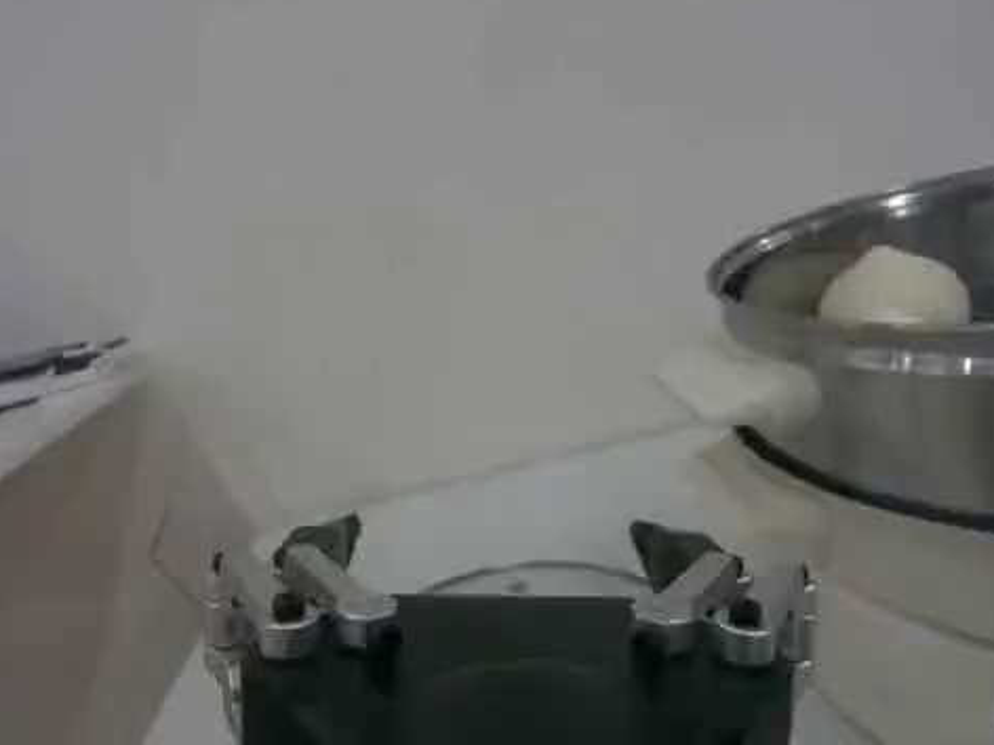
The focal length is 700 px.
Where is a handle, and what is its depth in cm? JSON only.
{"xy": [742, 388], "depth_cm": 27.9}
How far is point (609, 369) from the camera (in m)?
0.683
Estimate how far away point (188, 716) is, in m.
0.501
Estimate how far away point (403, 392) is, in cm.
70.2
